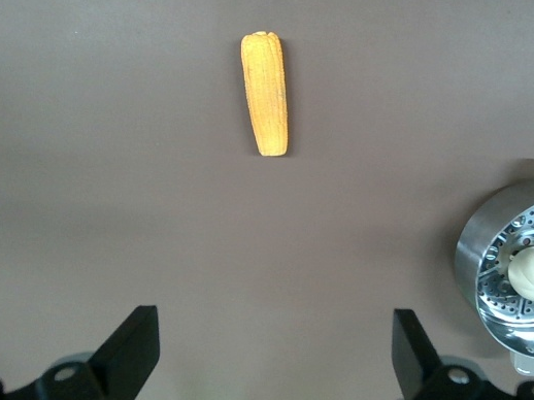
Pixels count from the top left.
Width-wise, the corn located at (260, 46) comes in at 5 centimetres.
